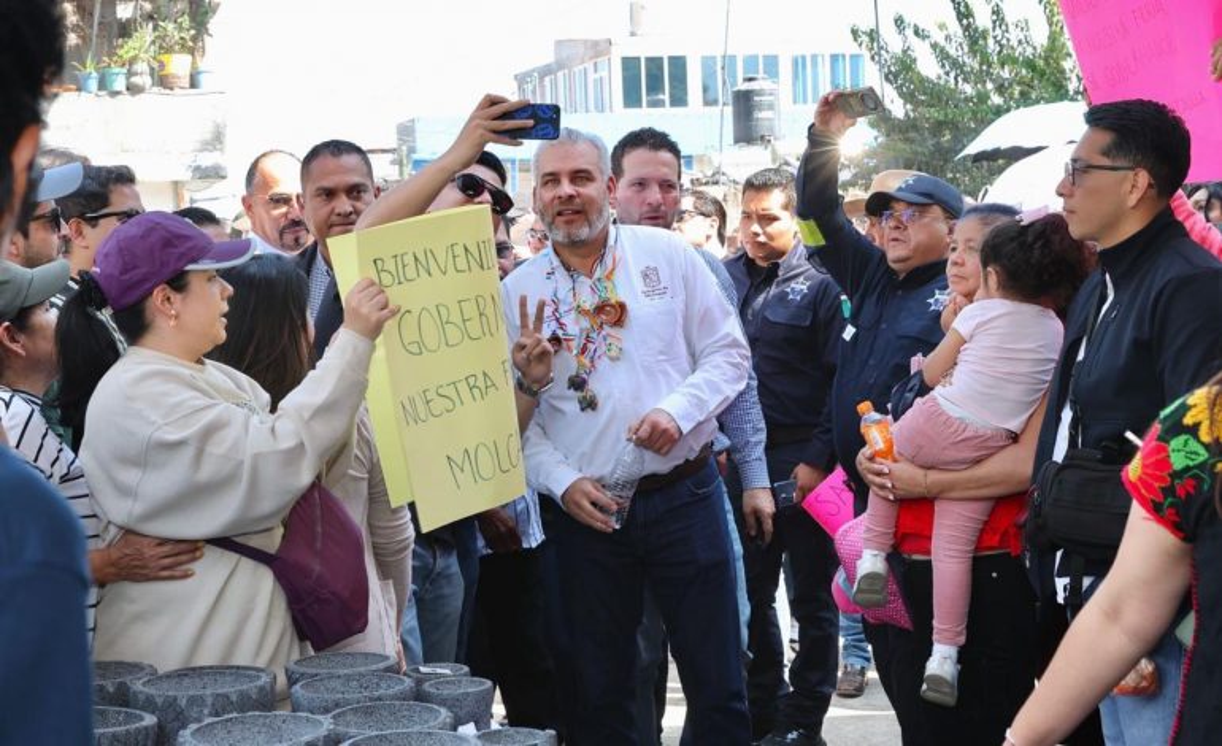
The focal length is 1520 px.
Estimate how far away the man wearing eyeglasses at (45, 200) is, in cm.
475.0
